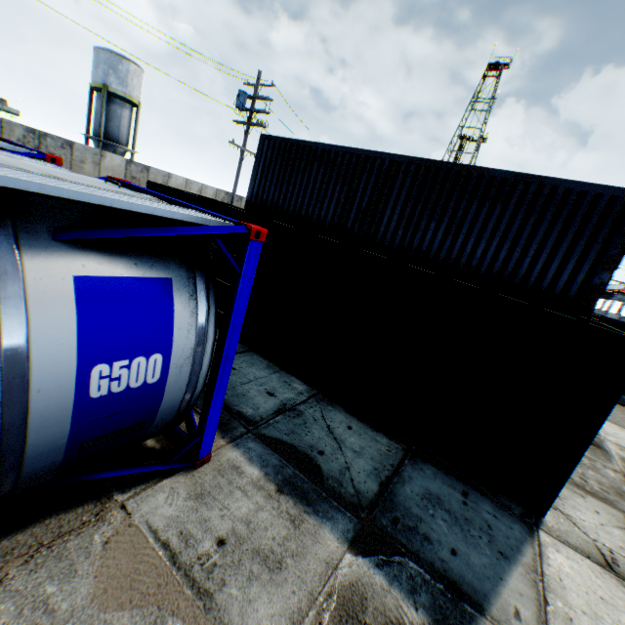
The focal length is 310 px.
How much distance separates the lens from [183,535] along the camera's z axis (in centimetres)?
310

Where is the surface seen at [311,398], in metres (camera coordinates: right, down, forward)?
(-0.03, 1.71, 6.20)

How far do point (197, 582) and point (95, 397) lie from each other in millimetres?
1873

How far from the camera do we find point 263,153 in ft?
41.8

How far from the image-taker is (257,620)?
104 inches

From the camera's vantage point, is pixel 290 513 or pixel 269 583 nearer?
pixel 269 583

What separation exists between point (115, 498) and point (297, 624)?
2132 mm

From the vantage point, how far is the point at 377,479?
15.2ft

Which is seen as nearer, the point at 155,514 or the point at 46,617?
the point at 46,617

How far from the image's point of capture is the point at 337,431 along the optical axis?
215 inches

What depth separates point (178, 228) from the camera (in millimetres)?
2705

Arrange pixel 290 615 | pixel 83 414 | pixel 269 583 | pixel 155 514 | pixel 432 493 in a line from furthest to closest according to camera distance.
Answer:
pixel 432 493
pixel 155 514
pixel 269 583
pixel 290 615
pixel 83 414

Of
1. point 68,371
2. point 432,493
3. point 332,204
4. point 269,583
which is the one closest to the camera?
point 68,371

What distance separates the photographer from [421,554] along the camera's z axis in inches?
144

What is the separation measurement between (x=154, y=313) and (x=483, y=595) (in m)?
4.52

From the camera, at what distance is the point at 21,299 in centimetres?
197

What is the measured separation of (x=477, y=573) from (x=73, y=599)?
404cm

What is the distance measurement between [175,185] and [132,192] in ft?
62.0

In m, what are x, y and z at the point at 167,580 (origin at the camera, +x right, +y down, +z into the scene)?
(-1.26, 2.33, 2.71)

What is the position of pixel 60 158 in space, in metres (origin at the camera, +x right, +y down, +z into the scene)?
(-4.58, -2.79, 5.67)

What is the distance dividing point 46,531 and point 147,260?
8.52ft

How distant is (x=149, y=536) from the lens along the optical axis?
300cm

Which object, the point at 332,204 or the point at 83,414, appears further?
the point at 332,204
